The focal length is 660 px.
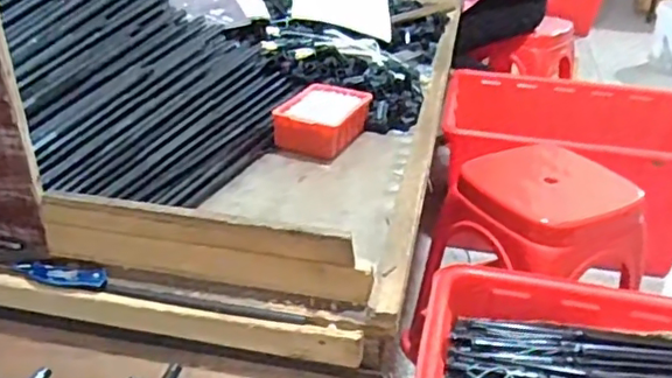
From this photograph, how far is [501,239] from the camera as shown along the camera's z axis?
1220 mm

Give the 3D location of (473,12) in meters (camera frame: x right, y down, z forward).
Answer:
(0.439, -0.566, 2.112)

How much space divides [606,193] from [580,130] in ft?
2.17

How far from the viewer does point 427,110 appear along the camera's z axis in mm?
1018

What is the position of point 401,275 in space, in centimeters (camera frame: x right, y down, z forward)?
(6.3, 8.3, 62.7)

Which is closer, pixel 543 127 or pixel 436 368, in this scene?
pixel 436 368

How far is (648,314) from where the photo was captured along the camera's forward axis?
1.11 metres

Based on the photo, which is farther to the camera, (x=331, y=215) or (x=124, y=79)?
(x=124, y=79)

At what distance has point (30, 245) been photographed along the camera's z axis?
0.68 meters

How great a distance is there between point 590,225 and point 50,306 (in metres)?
0.98

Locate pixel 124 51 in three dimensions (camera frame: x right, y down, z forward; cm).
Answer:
(-28.8, -18.6, 89.7)

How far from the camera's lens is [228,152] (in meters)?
0.87

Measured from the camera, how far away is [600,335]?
1.11 m

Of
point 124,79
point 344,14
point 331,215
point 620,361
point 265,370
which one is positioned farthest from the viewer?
point 344,14

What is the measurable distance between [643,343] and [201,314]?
0.82m

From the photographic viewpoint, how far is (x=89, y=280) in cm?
62.7

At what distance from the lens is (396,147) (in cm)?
92.7

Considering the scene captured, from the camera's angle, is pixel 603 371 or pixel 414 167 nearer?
pixel 414 167

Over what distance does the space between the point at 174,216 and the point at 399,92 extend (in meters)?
0.55

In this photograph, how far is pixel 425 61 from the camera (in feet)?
4.15

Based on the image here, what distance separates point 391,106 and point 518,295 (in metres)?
0.42

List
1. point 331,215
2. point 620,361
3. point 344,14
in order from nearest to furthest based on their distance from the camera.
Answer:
point 331,215, point 620,361, point 344,14

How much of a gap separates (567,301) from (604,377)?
14.6 cm
